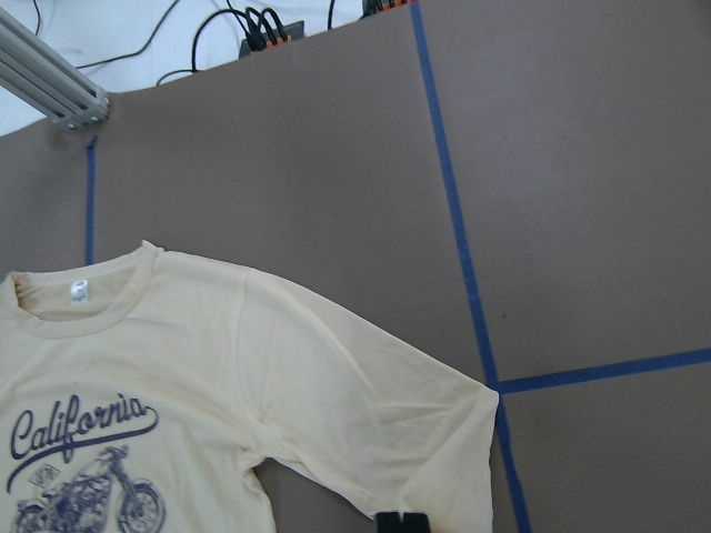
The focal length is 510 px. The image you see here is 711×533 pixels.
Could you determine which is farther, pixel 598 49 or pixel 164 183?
pixel 164 183

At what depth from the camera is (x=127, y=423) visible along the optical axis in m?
0.499

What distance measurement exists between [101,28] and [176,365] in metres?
0.618

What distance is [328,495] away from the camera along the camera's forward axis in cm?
43.2

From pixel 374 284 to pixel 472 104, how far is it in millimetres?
200

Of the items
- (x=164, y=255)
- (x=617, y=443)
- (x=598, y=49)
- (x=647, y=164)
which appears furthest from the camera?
(x=164, y=255)

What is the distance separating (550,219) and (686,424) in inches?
7.42

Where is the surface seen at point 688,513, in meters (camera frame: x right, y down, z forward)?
(0.237, 0.178, 0.365)

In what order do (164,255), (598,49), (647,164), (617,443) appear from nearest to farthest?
(617,443), (647,164), (598,49), (164,255)

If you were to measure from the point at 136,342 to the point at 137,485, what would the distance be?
136mm

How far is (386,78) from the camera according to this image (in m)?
0.532

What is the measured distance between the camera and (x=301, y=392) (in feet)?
1.519

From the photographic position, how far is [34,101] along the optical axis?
1.866ft

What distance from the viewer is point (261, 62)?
0.581 metres

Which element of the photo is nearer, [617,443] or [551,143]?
[617,443]

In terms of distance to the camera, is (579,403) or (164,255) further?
(164,255)

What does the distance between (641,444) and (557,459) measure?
6.2 cm

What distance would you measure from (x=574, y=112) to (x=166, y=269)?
429mm

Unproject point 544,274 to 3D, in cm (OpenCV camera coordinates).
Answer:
(16.0, 0.8, 43.6)

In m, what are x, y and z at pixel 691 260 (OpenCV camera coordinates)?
(0.268, -0.004, 0.410)

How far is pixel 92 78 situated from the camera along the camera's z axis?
0.793 m

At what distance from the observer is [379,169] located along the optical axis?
0.505 meters

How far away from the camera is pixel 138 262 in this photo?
54.9 centimetres
